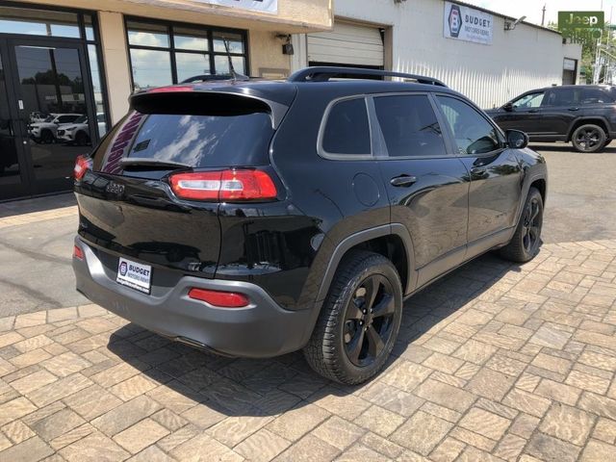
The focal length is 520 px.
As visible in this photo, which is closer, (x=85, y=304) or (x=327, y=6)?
(x=85, y=304)

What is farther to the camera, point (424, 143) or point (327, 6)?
point (327, 6)

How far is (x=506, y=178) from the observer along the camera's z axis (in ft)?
15.0

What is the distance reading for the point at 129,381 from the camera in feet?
10.3

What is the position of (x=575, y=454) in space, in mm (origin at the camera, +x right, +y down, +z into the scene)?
(1273, 1066, 2479)

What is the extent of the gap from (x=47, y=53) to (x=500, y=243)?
7561 millimetres

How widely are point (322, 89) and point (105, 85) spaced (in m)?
7.38

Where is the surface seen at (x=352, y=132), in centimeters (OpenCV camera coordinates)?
(26, -58, 308)

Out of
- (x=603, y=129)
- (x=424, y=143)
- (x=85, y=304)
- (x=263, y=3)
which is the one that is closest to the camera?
(x=424, y=143)

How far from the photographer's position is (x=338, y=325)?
282 cm

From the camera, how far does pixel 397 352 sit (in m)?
3.49

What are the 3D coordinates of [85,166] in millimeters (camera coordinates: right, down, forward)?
(-1381, -403, 3225)

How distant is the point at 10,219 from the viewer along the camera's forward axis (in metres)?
7.05

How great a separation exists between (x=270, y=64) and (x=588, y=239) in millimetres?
8116

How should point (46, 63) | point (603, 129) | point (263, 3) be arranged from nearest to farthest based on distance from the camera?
point (46, 63) < point (263, 3) < point (603, 129)

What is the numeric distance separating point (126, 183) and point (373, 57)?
1352 centimetres

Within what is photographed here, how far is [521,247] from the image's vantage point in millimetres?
5141

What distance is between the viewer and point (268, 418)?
110 inches

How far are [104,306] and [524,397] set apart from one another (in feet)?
8.10

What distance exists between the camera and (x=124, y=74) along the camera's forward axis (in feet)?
30.7

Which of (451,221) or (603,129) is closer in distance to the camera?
(451,221)

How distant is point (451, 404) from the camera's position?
2.88m

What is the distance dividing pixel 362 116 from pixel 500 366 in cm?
179
